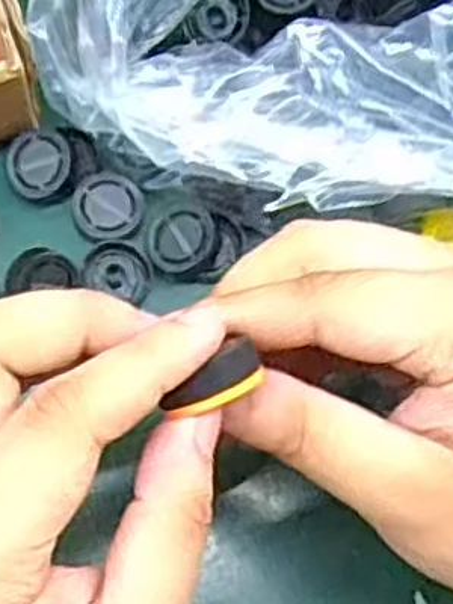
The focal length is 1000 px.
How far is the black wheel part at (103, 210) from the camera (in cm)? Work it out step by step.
Opposite edges: (70, 206), (145, 206)
Real span ≈ 2.7 cm
Span in pixels = 145 − 70 = 75 px
Depth = focal length × real span ÷ span in pixels = 1000 × 2.7 ÷ 75 = 36.0 cm
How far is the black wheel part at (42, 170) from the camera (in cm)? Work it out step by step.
Opposite edges: (39, 128), (39, 203)
Real span ≈ 2.7 cm
Span in pixels = 203 − 128 = 75 px
Depth = focal length × real span ÷ span in pixels = 1000 × 2.7 ÷ 75 = 36.0 cm
